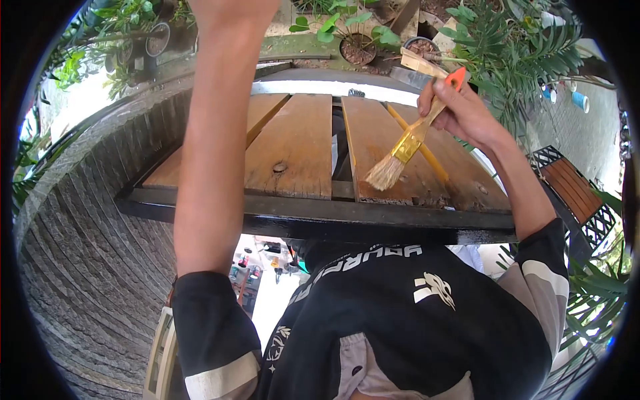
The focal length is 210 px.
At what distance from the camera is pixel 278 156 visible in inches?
11.53

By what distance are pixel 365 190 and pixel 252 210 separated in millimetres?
134

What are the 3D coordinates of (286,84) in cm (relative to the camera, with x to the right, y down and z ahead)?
(-16.2, -50.6, 74.3)

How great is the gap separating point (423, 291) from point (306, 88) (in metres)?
0.802

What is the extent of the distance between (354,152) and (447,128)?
6.11 inches

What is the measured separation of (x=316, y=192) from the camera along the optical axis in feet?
0.791

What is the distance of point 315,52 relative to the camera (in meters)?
1.484

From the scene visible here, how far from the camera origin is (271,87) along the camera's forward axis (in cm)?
74.6

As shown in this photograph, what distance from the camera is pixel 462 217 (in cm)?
23.4

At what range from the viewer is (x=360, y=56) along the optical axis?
1.248m

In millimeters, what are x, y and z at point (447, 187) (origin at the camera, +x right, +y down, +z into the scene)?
(197, -27, 289)

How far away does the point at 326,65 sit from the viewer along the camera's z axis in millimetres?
1575

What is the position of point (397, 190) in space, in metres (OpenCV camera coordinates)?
(0.092, -0.018, 0.251)

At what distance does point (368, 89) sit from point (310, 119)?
20.29 inches

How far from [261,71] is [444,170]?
42.32 inches

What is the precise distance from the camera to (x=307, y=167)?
27.8 cm

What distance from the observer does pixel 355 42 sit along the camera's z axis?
3.866ft
